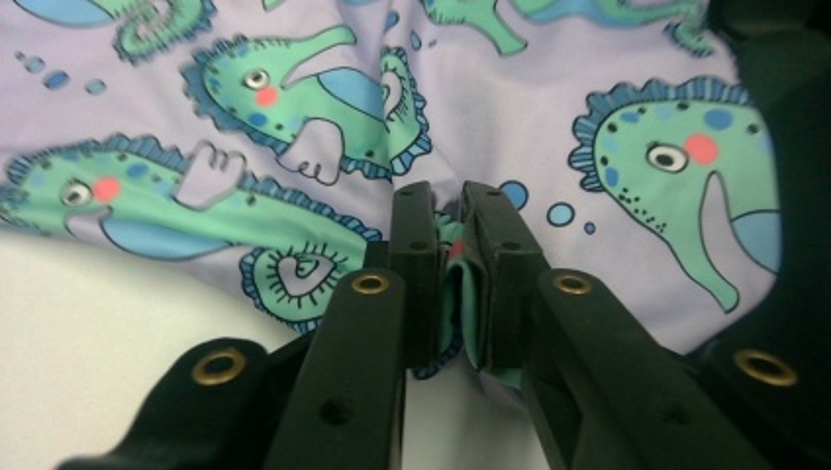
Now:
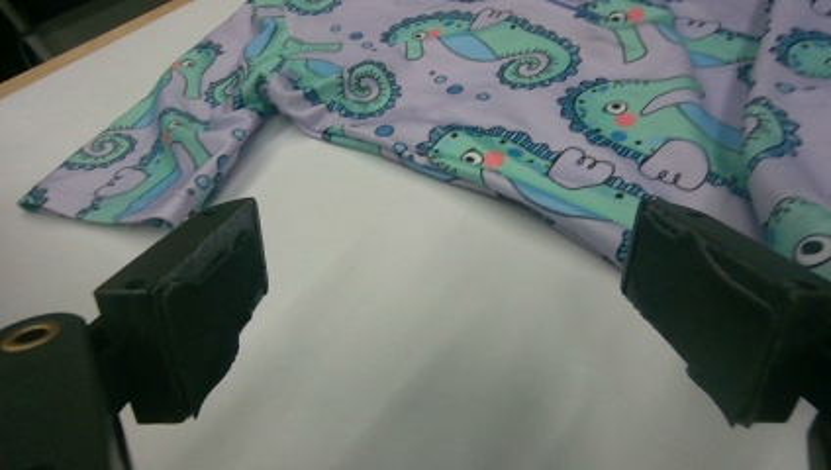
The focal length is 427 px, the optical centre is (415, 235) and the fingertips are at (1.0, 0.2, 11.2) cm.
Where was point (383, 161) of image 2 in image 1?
out of view
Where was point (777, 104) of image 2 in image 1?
[409, 62]
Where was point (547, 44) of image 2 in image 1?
out of view
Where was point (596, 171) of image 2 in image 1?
[229, 171]
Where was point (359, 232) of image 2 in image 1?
out of view
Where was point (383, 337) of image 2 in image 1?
out of view
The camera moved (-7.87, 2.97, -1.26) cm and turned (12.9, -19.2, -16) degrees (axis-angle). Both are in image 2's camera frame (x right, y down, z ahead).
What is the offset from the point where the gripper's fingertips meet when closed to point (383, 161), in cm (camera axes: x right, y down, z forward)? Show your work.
Same point in image 1: out of view, so can't triangulate
Depth by eye ≈ 19.2 cm
Right of the camera = (x - centre x) × depth / focal length = (383 - 415) × 19.2 / 427 = -1.4 cm
Down from the camera = (y - centre y) × depth / focal length = (161 - 235) × 19.2 / 427 = -3.3 cm
From the fingertips = (right, down, depth) - fingertips = (-1.4, -3.3, 19.2) - (1.0, 0.2, 11.2) = (-2.4, -3.5, 8.0) cm
Between the fingers? no
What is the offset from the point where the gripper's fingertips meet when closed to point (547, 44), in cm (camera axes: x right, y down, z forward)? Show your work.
Same point in image 1: out of view, so can't triangulate
Depth by eye ≈ 22.3 cm
Right of the camera ≈ 7.0 cm
Down from the camera ≈ -10.1 cm
From the fingertips = (right, down, depth) - fingertips = (7.0, -10.1, 22.3) - (1.0, 0.2, 11.2) = (6.0, -10.3, 11.1) cm
Between the fingers? no
